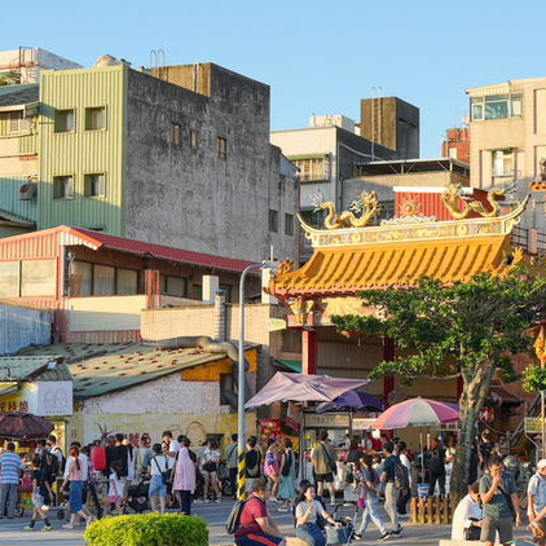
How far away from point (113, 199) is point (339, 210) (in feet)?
58.3

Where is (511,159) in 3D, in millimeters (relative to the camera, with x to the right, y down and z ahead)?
(11731, -5568, 66704)

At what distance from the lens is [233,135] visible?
60746 mm

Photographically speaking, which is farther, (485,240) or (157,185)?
(157,185)

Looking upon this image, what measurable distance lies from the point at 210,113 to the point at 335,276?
18.4 m

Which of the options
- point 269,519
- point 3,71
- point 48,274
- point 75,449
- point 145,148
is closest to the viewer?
point 269,519

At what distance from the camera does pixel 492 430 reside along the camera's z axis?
4240cm

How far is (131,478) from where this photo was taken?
33.8 metres

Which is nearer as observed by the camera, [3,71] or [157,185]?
[157,185]

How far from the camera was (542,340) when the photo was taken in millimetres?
35683

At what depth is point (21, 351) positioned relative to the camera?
4521 centimetres

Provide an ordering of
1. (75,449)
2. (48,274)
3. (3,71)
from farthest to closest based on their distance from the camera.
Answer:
(3,71)
(48,274)
(75,449)

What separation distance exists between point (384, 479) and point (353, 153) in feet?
149

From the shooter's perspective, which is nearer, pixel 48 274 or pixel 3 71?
pixel 48 274

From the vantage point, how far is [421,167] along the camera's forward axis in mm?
71108

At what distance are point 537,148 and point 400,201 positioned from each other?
17.8 metres

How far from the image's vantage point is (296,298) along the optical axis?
43404mm

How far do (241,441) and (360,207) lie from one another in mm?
18200

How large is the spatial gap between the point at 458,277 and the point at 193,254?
44.7ft

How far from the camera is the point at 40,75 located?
56520 mm

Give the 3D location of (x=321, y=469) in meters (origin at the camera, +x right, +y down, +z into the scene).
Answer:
(1.16, 4.71, 32.70)

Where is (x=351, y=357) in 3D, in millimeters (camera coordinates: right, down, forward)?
(2639, 2858, 45915)

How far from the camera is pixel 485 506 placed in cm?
1874
